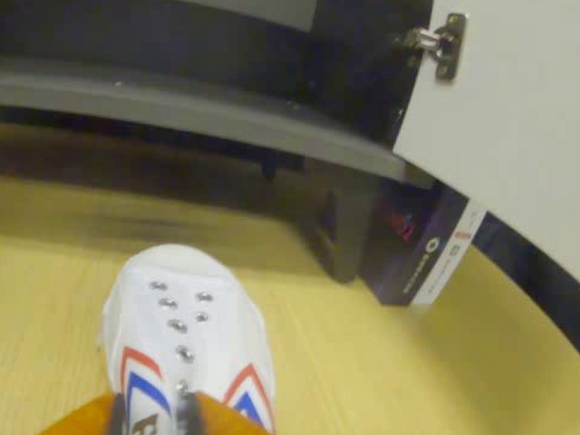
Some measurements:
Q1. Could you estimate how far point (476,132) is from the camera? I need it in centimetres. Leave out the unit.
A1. 24.4

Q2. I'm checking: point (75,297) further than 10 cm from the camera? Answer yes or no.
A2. yes

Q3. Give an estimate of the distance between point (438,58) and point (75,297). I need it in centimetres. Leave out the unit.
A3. 33.2

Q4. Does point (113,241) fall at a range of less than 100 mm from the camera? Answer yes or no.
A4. no

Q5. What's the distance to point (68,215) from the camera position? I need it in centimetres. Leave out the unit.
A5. 28.4

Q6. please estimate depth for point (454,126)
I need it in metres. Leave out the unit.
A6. 0.262

